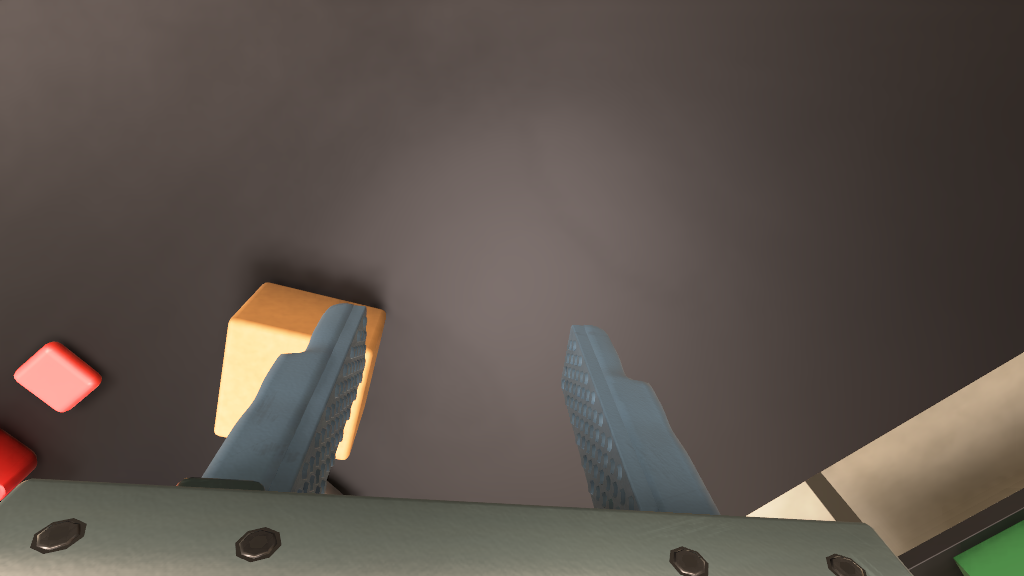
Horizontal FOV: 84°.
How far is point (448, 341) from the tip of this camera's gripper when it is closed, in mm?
231

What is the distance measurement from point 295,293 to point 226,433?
91 mm

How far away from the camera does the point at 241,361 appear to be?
1.050 feet

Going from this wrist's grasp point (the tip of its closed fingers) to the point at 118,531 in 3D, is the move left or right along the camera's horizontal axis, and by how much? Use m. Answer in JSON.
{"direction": "left", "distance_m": 0.031}

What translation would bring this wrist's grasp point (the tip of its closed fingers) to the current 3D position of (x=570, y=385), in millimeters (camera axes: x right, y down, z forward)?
(28, 10, -9)

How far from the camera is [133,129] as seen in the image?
0.327 meters

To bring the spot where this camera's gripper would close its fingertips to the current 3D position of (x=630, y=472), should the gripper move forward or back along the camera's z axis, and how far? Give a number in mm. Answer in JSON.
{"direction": "back", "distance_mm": 58}

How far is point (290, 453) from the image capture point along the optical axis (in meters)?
0.098

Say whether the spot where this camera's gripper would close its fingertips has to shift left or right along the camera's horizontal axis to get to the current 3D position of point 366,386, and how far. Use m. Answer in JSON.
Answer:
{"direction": "left", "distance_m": 0.075}

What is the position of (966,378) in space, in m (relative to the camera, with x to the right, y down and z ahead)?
(0.340, 0.068, 0.428)

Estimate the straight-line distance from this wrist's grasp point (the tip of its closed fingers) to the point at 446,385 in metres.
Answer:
0.248

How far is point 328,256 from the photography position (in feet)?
1.190

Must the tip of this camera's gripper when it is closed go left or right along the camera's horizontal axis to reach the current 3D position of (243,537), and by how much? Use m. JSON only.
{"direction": "left", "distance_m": 0.018}

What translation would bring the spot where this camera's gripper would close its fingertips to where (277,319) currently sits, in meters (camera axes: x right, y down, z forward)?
(-0.121, 0.001, 0.162)

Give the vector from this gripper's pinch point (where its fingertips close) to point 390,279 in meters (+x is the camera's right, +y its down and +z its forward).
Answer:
(-0.066, -0.022, 0.208)

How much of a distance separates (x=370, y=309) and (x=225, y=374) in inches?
3.60

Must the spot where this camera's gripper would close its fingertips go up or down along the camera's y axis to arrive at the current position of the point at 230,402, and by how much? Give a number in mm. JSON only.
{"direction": "down", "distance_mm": 50}

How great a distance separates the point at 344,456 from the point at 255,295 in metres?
0.111

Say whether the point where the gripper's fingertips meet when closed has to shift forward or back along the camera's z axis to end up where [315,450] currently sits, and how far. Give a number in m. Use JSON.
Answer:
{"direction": "back", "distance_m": 0.057}

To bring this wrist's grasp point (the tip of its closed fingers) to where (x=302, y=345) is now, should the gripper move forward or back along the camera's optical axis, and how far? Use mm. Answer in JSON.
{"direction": "forward", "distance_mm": 156}
